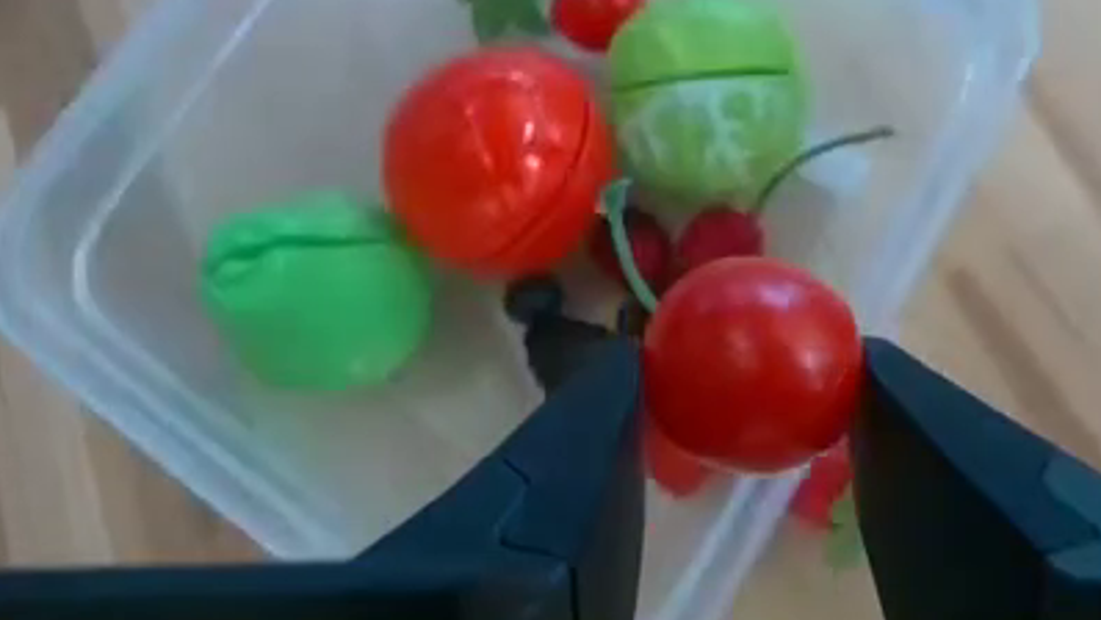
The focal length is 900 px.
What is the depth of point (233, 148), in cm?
26.5
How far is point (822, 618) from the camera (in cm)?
20.9
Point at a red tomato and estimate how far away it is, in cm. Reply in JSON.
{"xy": [496, 159], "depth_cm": 20.9}
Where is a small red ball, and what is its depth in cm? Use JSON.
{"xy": [748, 361], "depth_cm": 9.1}
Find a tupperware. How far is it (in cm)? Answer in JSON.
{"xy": [131, 325], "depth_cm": 25.1}
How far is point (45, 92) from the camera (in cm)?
27.8
